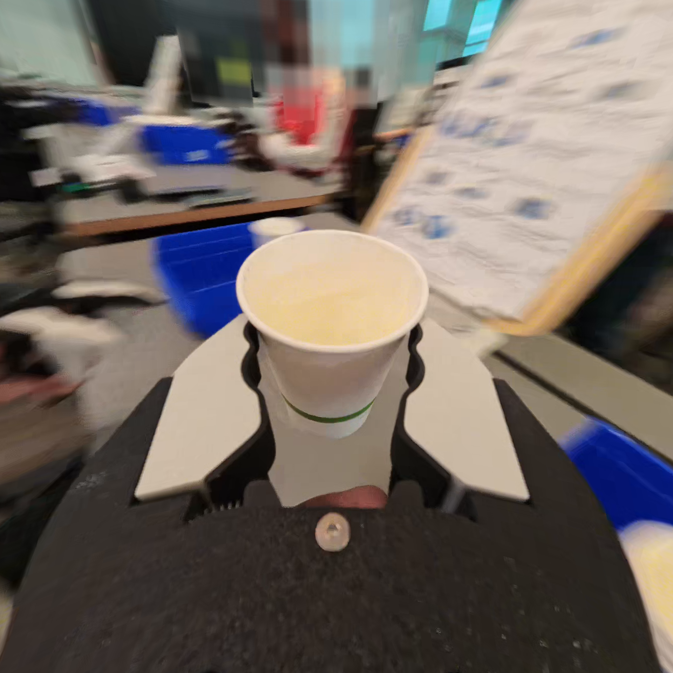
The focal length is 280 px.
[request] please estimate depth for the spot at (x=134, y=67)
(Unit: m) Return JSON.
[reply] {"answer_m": 2.795}
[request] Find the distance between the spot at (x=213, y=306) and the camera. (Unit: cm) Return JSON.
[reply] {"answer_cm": 44.1}
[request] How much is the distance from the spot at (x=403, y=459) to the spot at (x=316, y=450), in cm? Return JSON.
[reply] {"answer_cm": 30.1}
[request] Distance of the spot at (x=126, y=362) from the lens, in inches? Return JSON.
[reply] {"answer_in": 16.7}
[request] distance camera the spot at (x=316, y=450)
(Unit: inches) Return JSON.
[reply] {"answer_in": 13.8}
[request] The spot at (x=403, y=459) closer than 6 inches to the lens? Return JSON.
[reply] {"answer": true}
